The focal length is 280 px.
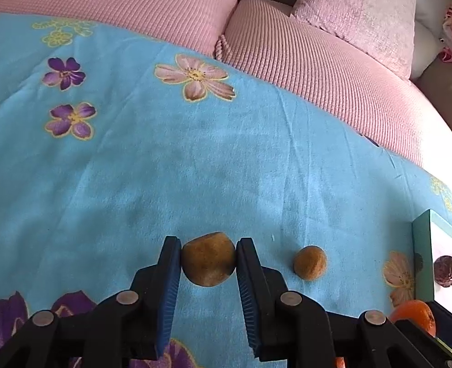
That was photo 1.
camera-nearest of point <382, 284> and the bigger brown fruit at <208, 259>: The bigger brown fruit at <208, 259>.
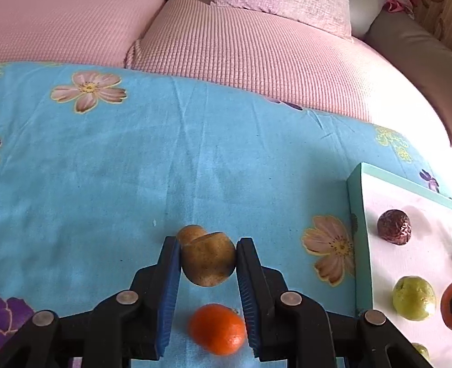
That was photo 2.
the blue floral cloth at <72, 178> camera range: 0.210 m.
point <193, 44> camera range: 0.421 m.
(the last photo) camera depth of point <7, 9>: 0.379 m.
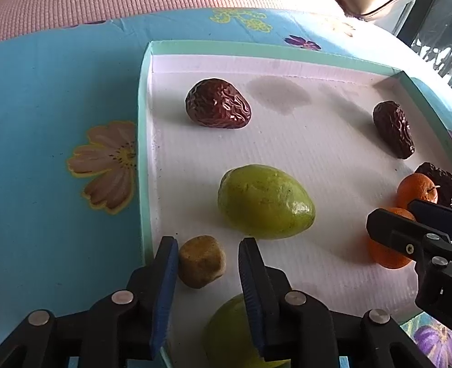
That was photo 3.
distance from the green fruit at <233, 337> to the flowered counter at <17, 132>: 0.199 m.
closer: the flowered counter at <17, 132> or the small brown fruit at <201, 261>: The small brown fruit.
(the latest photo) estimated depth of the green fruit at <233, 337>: 0.099 m.
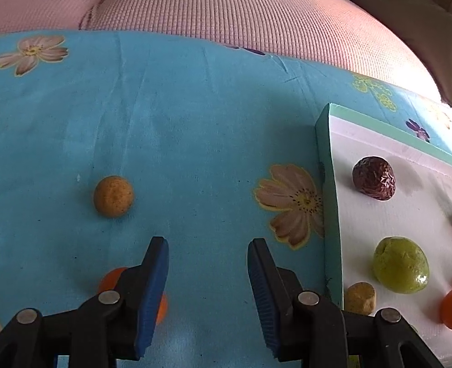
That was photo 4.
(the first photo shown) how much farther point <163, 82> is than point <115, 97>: 0.035 m.
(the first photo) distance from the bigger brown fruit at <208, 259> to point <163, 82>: 0.204 m.
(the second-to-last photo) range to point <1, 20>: 0.256 m.
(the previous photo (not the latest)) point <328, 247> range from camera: 0.165 m.
